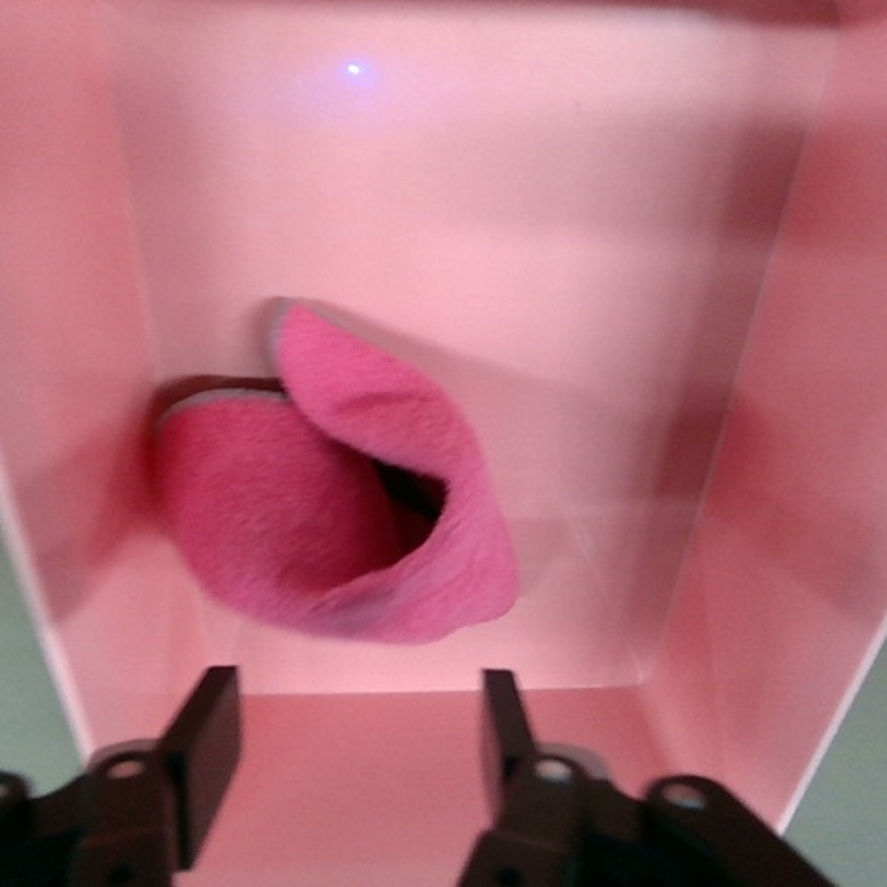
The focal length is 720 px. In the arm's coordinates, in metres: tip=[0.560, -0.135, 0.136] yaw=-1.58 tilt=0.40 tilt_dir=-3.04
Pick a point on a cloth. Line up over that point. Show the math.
Cloth: pixel (344, 486)
Where the gripper would land: (365, 479)
Gap right in the image ≈ -0.007 m
Gap up in the image ≈ 0.000 m
Image right, in the arm's axes = (cos(yaw), sin(yaw)) = (cos(-1.58), sin(-1.58)) = (-0.009, -1.000)
Image up, in the arm's axes = (-sin(yaw), cos(yaw)) = (1.000, -0.009)
Move = gap right × image right + gap up × image up = -0.007 × (-0.009, -1.000) + 0.000 × (1.000, -0.009) = (0.000, 0.007) m
New position = tip + move = (0.560, -0.135) + (0.000, 0.007) = (0.560, -0.128) m
Distance to move = √(0.000² + 0.007²) = 0.007 m
Lined up to begin with (within 0.02 m)? 0.007 < 0.02, so yes
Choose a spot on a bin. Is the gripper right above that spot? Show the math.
Bin: pixel (740, 370)
Where the gripper would land: (365, 479)
Gap right in the image ≈ 0.144 m
Gap up in the image ≈ 0.023 m
Image right, in the arm's axes = (cos(yaw), sin(yaw)) = (cos(-1.58), sin(-1.58)) = (-0.009, -1.000)
Image up, in the arm's axes = (-sin(yaw), cos(yaw)) = (1.000, -0.009)
Move = gap right × image right + gap up × image up = 0.144 × (-0.009, -1.000) + 0.023 × (1.000, -0.009) = (0.022, -0.144) m
New position = tip + move = (0.560, -0.135) + (0.022, -0.144) = (0.582, -0.279) m
Distance to move = √(0.022² + (-0.144)²) = 0.146 m
Lined up (within 0.02 m)? 0.146 ≥ 0.02, so no
